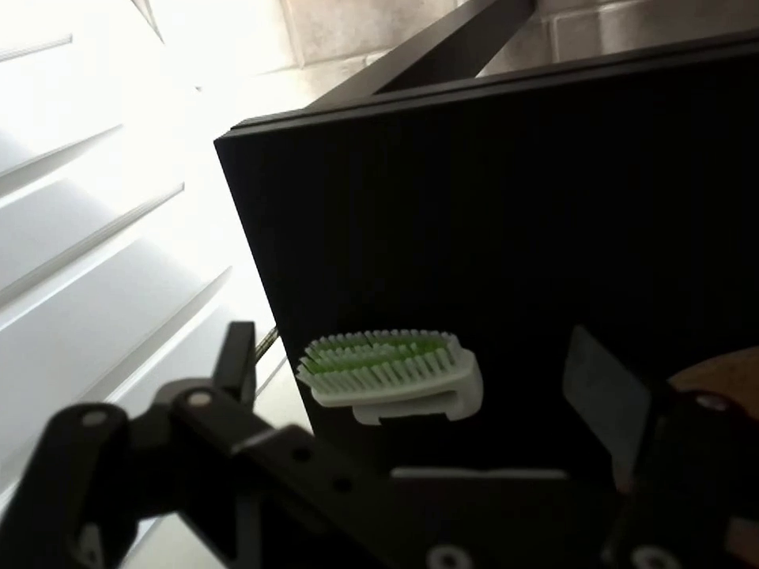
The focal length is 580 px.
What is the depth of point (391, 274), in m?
0.324
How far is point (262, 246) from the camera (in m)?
0.356
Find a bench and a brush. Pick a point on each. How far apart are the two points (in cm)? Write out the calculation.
Bench: at (504, 221), depth ≈ 27.8 cm
Brush: at (390, 380), depth ≈ 32.8 cm
Difference across the image ≈ 9.7 cm
Depth difference = 32.8 - 27.8 = 5.0 cm
Total distance = √(difference across the image² + depth difference²) = √(9.7² + 5.0²) = 10.9 cm
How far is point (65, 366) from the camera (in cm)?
78.9
